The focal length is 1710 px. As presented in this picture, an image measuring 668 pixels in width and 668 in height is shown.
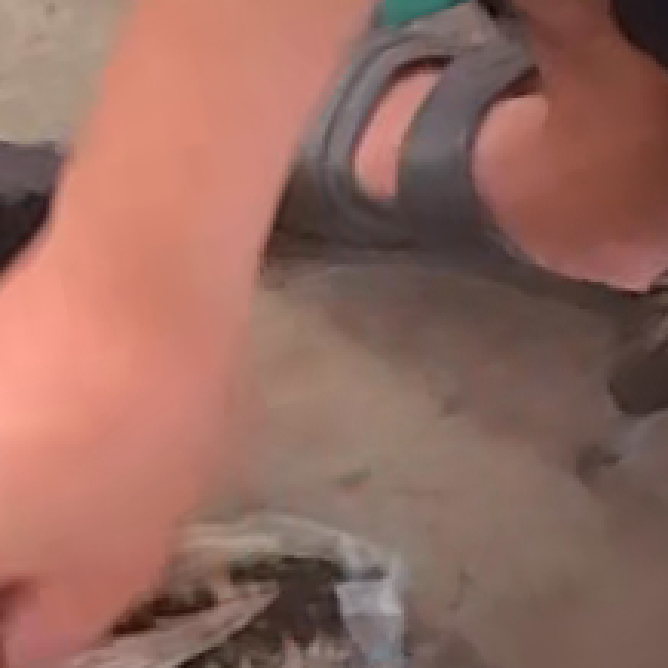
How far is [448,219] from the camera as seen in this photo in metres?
0.759

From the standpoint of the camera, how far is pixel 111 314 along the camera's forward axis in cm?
38.2

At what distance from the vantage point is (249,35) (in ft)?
1.221

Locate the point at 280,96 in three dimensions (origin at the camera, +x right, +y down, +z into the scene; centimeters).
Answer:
(-1.2, -5.2, 37.9)

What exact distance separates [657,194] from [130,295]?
352 millimetres

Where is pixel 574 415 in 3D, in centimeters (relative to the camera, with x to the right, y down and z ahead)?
(10.9, 3.8, 78.9)

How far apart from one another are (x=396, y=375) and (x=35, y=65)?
0.225 metres

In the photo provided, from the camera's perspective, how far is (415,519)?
29.65 inches

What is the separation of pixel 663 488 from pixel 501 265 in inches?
4.90

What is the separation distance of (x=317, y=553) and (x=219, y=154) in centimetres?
38.0

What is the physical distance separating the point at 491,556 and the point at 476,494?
2.9 cm

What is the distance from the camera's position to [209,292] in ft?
1.278

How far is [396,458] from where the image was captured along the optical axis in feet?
2.497

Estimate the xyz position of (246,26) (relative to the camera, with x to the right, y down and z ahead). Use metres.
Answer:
(-0.019, -0.065, 0.371)

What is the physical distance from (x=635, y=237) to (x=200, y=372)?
0.354 meters

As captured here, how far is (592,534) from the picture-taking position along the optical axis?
0.768 meters

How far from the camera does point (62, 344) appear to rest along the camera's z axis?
382 mm

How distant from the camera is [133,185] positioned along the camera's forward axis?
378mm
